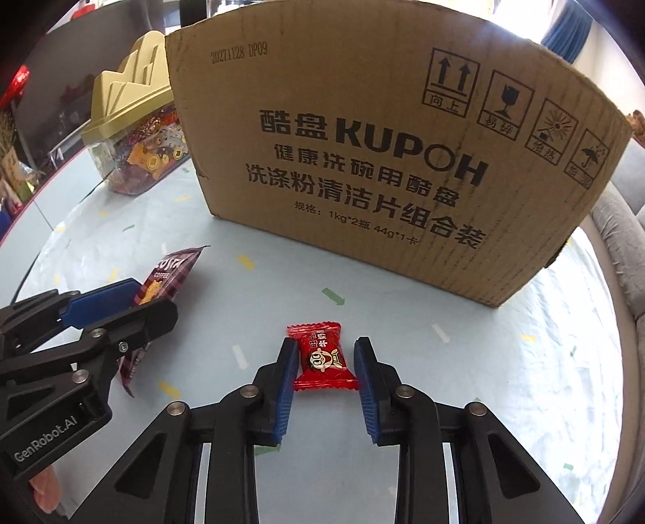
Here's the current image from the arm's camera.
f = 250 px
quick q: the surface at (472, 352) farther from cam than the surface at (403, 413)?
Yes

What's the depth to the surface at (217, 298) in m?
0.144 meters

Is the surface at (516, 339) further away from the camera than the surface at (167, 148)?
No

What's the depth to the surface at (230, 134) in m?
0.111 meters

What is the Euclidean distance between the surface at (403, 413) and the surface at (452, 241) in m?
0.087 meters

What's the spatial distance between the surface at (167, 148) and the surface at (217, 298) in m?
0.209 meters

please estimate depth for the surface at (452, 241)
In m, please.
0.115 meters

